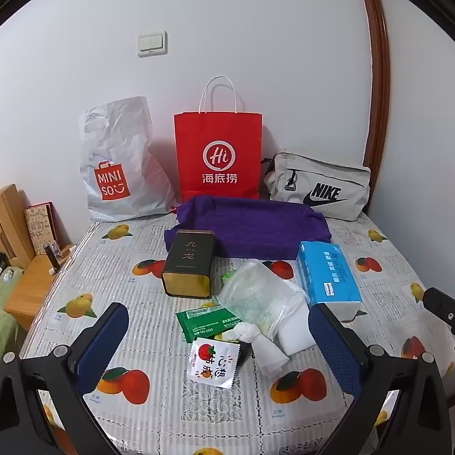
[request] Along the camera's depth axis, is the red paper bag at (219, 154) closer or farther than the green wipe packet at (207, 322)?
[reply] Farther
[request] Okay, so there's the purple cloth tray at (251, 224). Is the green wipe packet at (207, 322) closer to the camera than that, or farther?
[reply] Closer
[request] Someone wants to drag the white MINISO bag at (114, 165) to the dark tea tin at (189, 268). Do they drag it right or left in the picture?
[reply] Right
